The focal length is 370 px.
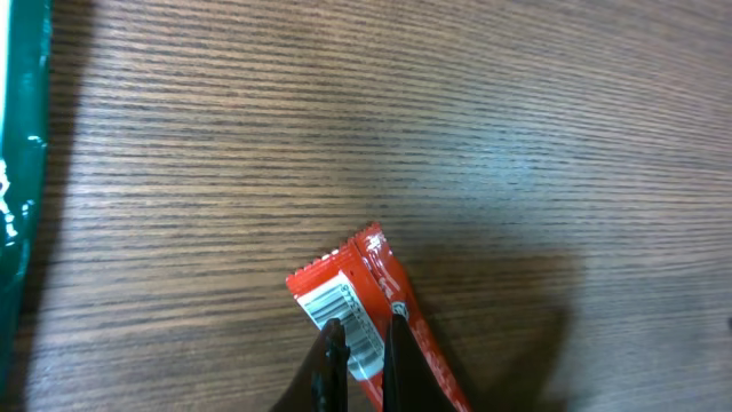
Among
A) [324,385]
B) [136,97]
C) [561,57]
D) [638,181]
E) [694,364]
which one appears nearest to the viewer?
[324,385]

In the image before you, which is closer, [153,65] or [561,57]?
[153,65]

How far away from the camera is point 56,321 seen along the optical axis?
92mm

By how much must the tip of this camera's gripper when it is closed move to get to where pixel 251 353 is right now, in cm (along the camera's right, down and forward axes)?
(-3.4, 1.0, 1.5)

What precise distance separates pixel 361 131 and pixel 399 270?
0.152 ft

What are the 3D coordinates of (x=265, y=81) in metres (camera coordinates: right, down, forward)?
(-0.027, -0.034, 0.100)

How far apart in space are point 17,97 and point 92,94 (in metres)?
0.014

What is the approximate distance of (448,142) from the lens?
0.123m

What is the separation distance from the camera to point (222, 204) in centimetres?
10.1

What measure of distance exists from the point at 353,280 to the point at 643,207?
0.138m

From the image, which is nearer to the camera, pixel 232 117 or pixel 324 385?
pixel 324 385

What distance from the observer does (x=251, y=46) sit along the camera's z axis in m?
0.097

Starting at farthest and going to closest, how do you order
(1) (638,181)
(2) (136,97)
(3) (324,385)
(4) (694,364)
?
(4) (694,364), (1) (638,181), (2) (136,97), (3) (324,385)

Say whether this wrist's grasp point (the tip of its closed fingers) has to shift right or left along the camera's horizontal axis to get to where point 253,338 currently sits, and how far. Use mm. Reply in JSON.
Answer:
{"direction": "left", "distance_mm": 33}

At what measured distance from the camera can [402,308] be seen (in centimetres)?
11.7

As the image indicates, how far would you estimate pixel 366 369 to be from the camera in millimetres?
115

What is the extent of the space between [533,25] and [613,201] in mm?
81

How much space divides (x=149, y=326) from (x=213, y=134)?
0.179 ft

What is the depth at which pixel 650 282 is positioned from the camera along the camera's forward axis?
0.569 ft

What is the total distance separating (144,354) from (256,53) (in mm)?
87

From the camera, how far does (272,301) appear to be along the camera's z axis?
11.0cm

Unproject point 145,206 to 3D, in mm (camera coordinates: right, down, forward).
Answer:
(-57, 0, 94)

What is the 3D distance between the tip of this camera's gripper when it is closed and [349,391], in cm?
4.1

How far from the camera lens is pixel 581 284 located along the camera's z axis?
0.513 feet

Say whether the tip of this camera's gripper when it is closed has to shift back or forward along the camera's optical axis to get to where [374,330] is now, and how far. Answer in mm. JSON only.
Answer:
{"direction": "forward", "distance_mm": 19}

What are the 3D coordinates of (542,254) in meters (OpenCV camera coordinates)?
(0.069, 0.019, 0.146)

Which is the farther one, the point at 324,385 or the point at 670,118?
the point at 670,118
